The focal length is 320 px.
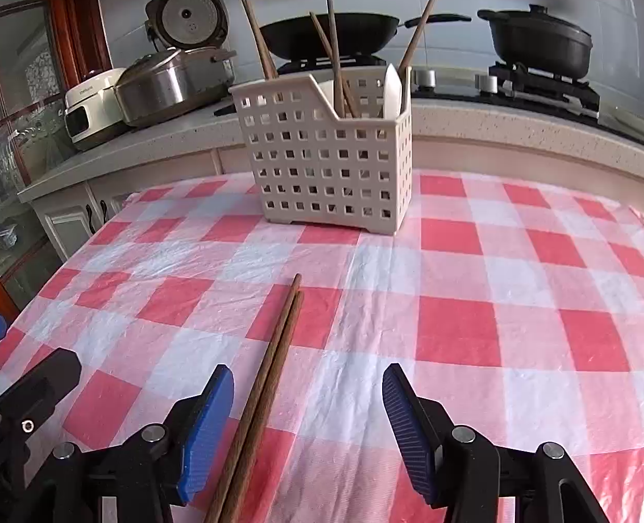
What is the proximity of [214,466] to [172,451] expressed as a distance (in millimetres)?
93

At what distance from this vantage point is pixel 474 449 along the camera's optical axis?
6.4 centimetres

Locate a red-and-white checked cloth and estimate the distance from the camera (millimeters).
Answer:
(456, 325), 197 millimeters

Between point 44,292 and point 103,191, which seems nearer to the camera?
point 44,292

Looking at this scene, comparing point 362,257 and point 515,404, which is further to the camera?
point 362,257

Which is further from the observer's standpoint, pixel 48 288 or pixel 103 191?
pixel 103 191

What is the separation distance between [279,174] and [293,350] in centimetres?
17.5

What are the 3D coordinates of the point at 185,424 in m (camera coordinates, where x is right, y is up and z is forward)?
(-0.039, -0.046, 0.077)

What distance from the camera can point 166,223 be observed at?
38.6 centimetres

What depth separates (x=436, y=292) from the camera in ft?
0.74

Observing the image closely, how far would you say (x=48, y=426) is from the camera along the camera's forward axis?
151mm

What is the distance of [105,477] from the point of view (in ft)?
0.17

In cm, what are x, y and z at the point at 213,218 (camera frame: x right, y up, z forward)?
(-13.0, 5.3, 36.9)

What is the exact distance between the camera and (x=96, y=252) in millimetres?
362

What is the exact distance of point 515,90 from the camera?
1.532 feet

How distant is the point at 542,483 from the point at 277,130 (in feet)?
0.95

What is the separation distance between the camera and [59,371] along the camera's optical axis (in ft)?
0.29

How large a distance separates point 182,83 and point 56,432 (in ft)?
2.52
